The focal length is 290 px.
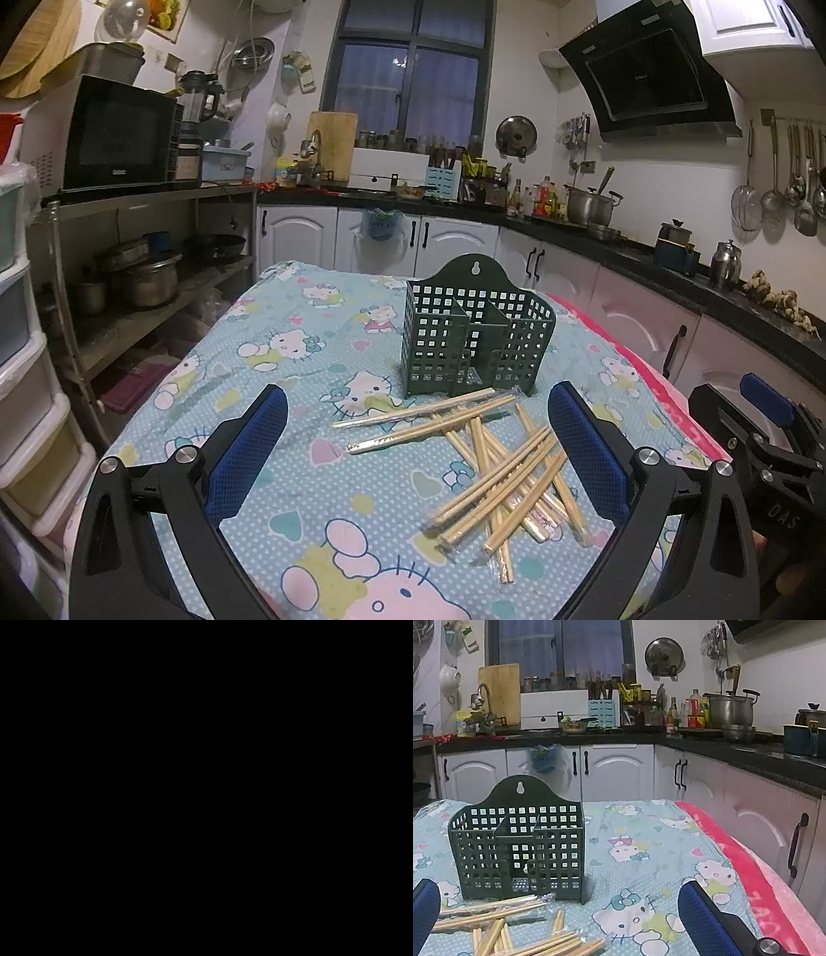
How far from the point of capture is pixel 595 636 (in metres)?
2.09

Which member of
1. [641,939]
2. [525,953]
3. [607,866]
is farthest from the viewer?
[607,866]

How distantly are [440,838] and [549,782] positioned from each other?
1.04 metres

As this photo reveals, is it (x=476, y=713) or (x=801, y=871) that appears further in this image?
(x=476, y=713)

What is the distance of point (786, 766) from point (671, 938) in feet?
1.34

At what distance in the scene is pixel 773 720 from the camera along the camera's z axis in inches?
52.27

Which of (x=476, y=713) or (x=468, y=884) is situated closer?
(x=468, y=884)

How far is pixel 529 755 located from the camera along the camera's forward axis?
149.5cm

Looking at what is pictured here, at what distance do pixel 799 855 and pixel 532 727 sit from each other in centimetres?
193.1

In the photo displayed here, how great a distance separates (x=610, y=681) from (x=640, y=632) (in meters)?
0.48

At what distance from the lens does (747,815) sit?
69.8 centimetres

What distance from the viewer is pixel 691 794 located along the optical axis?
1.12 m

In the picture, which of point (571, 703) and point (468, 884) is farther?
point (571, 703)

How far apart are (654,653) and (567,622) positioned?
2.405ft

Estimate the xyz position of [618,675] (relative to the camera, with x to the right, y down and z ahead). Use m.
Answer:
(0.021, -0.864, 2.138)

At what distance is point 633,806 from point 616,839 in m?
0.23

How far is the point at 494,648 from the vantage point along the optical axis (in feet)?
6.47

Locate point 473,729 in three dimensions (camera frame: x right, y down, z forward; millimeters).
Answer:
(-1042, -444, 1899)

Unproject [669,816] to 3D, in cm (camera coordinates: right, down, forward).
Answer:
(12.4, 6.8, 71.5)

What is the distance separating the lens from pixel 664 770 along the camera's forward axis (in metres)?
1.47

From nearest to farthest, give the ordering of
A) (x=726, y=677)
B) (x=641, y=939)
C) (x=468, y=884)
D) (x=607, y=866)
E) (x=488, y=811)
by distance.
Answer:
(x=641, y=939), (x=468, y=884), (x=488, y=811), (x=607, y=866), (x=726, y=677)

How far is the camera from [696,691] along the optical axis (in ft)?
5.66

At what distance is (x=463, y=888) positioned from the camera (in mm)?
340
